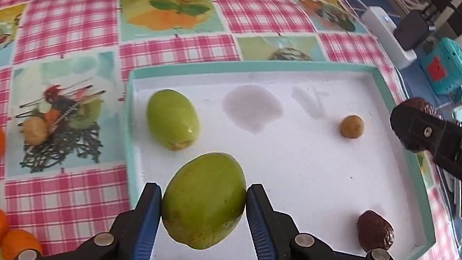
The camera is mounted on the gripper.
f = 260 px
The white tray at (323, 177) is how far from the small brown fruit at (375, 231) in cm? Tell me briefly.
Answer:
Approximately 7.4 cm.
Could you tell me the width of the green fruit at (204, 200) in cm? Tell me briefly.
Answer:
About 3.5 cm, judging by the image.
